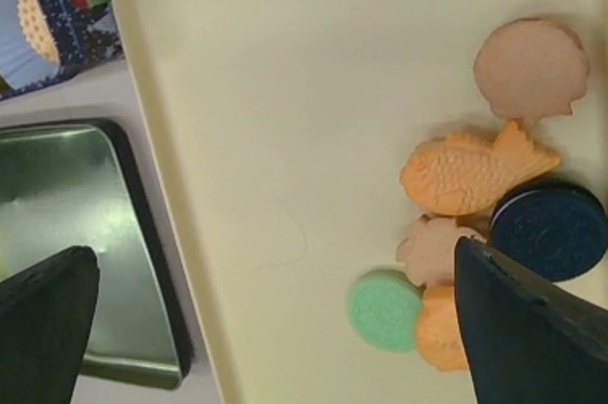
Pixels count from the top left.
Question: Does hugging the right side of the frame give less or more clearance from the tan cookie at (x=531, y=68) than hugging the left side?
Answer: less

Question: To push the tan cookie away from the white paper liner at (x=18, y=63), should I put my hand on the right or left side of the tan cookie, as seen from the camera?
Answer: left

Question: Moving sideways, through which edge could the white paper liner leave the frame only after the longer trip: right or left?
Answer: right

